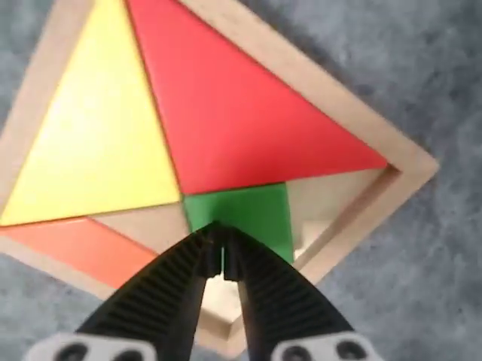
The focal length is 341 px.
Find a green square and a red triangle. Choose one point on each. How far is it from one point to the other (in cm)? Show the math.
Green square: at (248, 215), depth ~ 12.4 cm
Red triangle: at (233, 113), depth ~ 10.8 cm
Gap in the image plane ~ 3.5 cm
Depth gap = 12.4 - 10.8 = 1.6 cm
Total distance = sqrt(gap in the image plane**2 + depth gap**2) = sqrt(3.5**2 + 1.6**2) = 3.8 cm
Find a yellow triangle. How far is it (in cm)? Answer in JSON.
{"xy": [98, 134], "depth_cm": 11.2}
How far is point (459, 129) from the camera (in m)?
0.119
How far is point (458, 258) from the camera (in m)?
0.141
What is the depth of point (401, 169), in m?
0.116
